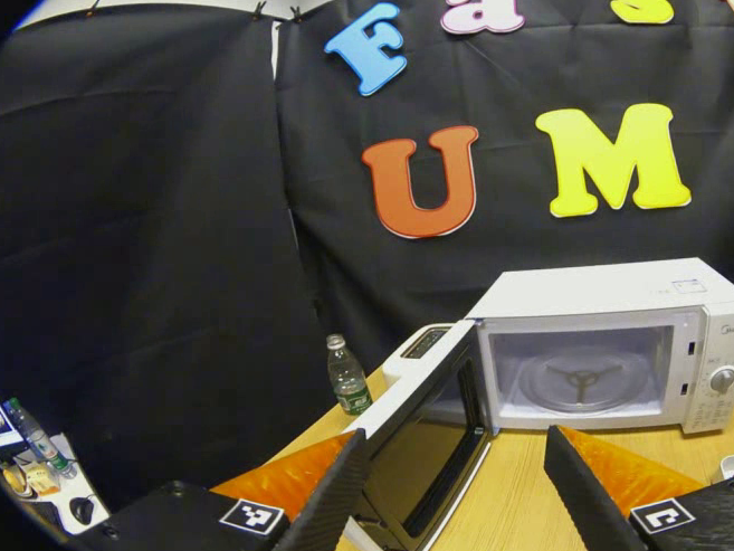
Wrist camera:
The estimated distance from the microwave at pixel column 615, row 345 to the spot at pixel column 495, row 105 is 67.6 cm.
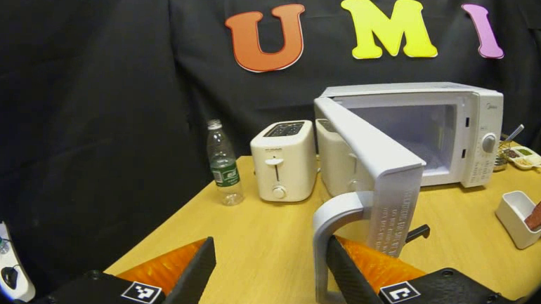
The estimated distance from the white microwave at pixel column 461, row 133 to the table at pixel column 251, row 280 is 48.9 cm.
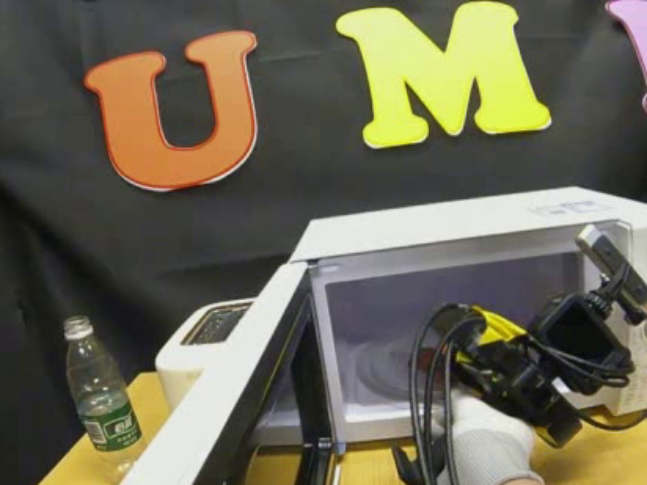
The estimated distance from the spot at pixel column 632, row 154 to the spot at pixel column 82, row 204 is 100.1 cm.
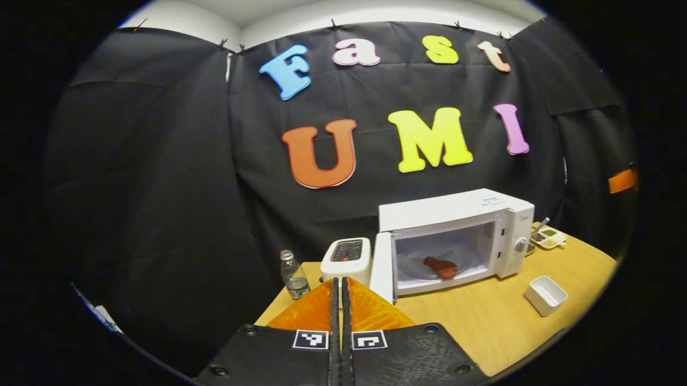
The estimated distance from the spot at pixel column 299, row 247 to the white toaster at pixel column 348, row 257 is 41.9 cm.
